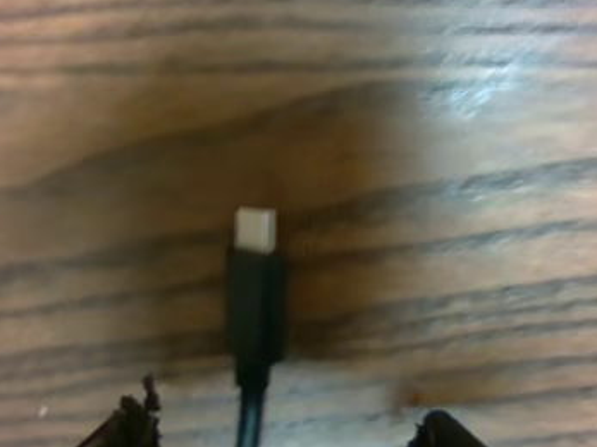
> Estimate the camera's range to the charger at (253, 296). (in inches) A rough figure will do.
It's about 4 in away.
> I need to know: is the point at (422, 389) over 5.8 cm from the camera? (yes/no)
Yes.
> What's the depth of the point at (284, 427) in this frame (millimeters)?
The depth is 108 mm.
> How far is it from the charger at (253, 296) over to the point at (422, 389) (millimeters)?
Approximately 36 mm.
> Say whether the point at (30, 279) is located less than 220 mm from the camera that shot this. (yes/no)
Yes.
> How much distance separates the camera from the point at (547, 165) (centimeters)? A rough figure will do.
Close to 10 cm.
